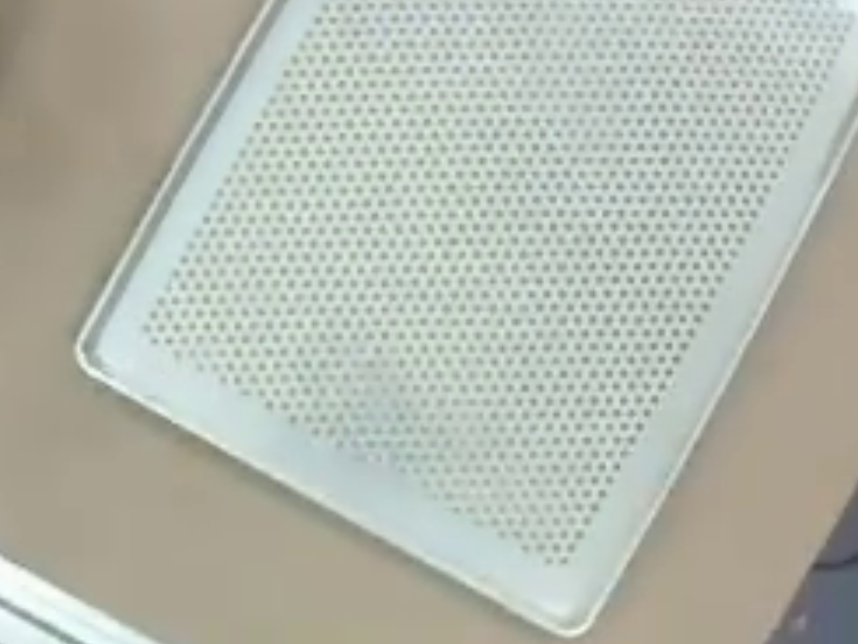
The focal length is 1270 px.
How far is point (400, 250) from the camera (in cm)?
65.2
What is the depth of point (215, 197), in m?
0.655
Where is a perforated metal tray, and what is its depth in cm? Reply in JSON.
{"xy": [460, 257], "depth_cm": 65.0}
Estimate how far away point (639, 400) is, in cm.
64.8
